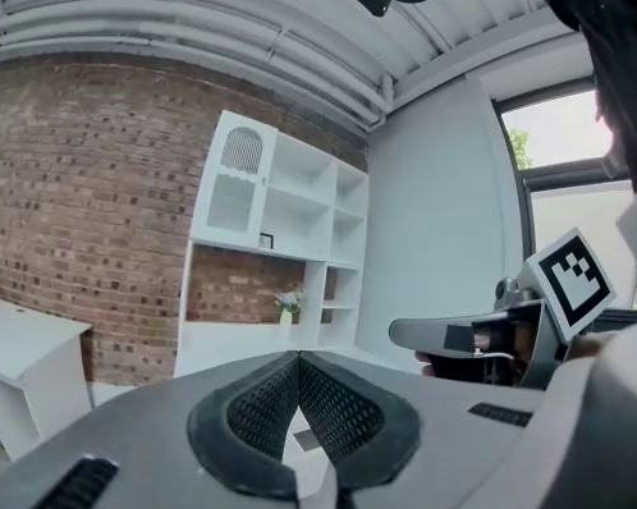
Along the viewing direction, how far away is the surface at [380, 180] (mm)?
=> 1592mm
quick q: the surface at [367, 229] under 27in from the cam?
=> No
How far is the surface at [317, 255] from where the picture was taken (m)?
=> 1.107m
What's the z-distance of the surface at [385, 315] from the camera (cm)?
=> 139.0cm
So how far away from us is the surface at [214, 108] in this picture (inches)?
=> 37.9in
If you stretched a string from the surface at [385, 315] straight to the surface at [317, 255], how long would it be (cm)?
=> 73.5cm
